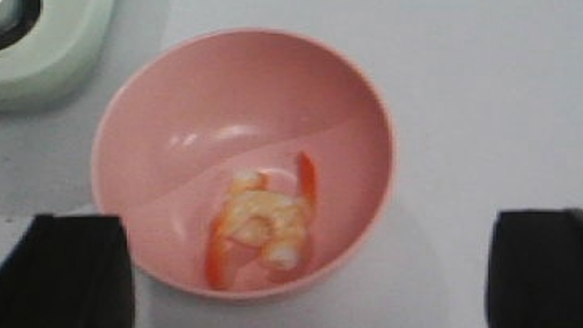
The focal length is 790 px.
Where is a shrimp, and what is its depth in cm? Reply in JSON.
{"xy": [259, 219], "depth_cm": 36.7}
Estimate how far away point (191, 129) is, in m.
0.39
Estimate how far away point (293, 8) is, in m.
0.47
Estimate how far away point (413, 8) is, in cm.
46.5
